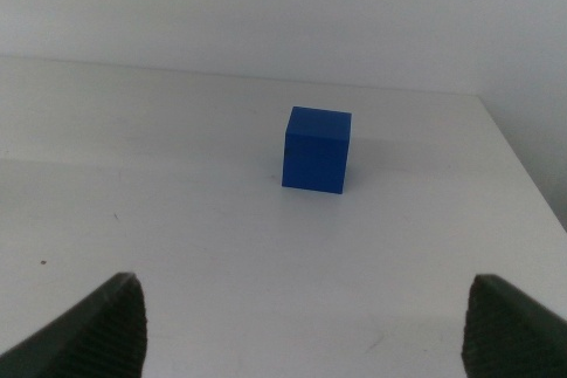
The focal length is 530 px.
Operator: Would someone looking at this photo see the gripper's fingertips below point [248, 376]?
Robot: No.
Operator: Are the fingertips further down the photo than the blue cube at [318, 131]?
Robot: Yes.
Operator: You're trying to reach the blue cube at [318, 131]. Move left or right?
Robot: Right, judging by the image.
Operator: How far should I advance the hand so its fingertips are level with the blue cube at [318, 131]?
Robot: Roughly 30.6 centimetres ahead of the tips.
